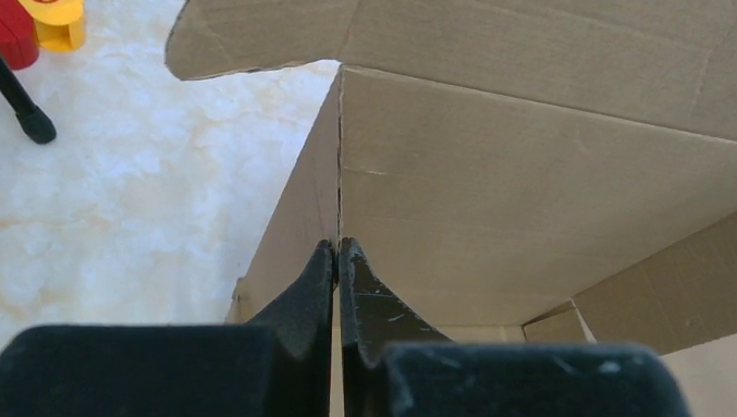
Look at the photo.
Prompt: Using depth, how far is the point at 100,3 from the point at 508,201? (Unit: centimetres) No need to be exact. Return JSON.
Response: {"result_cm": 38}

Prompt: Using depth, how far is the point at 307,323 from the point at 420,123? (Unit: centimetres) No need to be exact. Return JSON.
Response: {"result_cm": 11}

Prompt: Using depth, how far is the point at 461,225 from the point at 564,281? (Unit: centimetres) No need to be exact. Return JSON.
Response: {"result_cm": 14}

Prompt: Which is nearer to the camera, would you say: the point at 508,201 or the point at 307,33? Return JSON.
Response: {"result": "point at 307,33"}

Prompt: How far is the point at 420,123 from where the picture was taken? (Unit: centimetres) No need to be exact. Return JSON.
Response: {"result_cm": 18}

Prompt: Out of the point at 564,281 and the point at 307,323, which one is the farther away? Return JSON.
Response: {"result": "point at 564,281"}

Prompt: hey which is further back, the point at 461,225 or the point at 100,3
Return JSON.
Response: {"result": "point at 100,3"}

